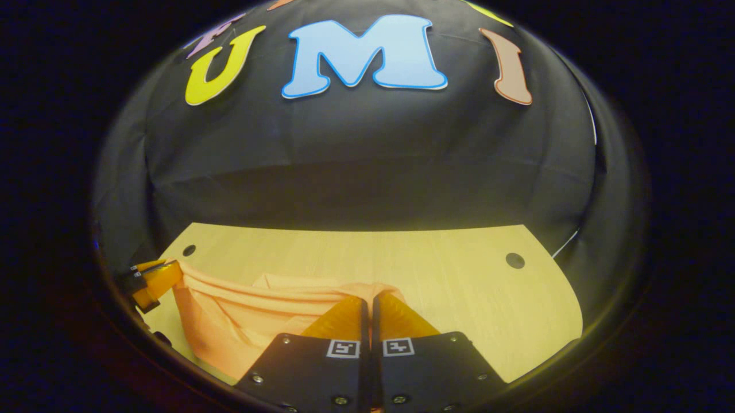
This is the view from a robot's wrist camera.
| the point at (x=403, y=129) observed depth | 329 millimeters. |
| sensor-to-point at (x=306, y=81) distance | 282 millimeters. |
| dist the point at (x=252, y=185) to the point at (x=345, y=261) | 307 millimeters. |
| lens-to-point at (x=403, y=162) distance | 361 millimeters. |
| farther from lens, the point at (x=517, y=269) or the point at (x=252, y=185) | The point at (x=252, y=185). |
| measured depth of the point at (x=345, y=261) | 337 millimeters. |
